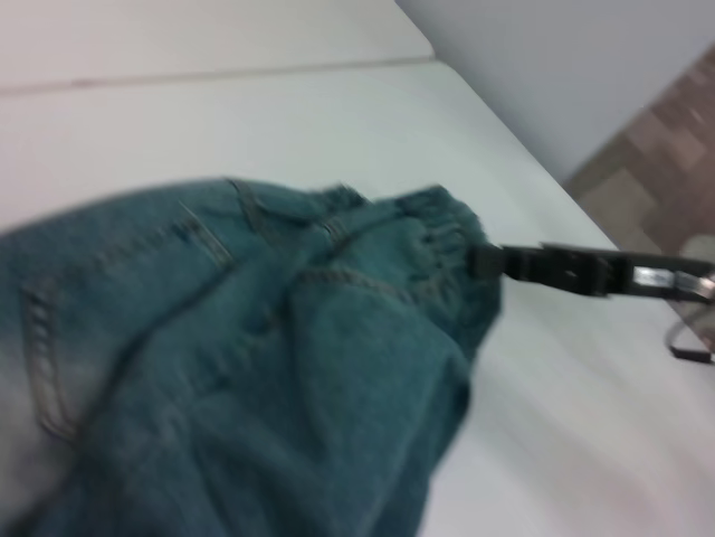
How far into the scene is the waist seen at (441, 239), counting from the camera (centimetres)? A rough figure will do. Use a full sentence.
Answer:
From the viewpoint of this photo, the waist seen at (441, 239) is 40 cm away.
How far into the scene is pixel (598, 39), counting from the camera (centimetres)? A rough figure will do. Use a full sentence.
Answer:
From the viewpoint of this photo, pixel (598, 39) is 68 cm away.
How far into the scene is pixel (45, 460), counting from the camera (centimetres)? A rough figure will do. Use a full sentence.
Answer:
From the viewpoint of this photo, pixel (45, 460) is 26 cm away.
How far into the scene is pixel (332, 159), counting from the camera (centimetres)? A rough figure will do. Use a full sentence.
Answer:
From the viewpoint of this photo, pixel (332, 159) is 51 cm away.
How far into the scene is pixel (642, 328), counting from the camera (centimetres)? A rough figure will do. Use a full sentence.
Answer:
From the viewpoint of this photo, pixel (642, 328) is 63 cm away.
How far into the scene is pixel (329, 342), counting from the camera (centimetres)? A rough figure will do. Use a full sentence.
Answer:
From the viewpoint of this photo, pixel (329, 342) is 31 cm away.
